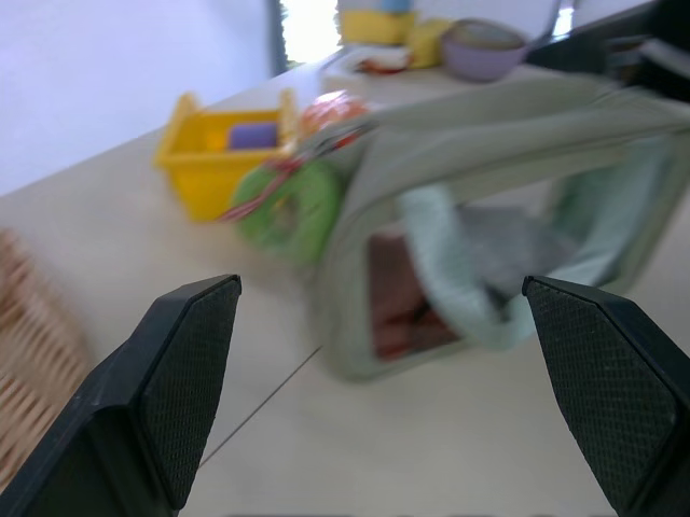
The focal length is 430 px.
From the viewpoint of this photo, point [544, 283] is 0.095 m away.
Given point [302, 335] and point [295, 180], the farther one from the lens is point [302, 335].
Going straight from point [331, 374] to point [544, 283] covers 0.224 m.
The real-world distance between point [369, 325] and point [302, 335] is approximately 0.079 m.
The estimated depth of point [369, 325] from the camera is 0.260 m.
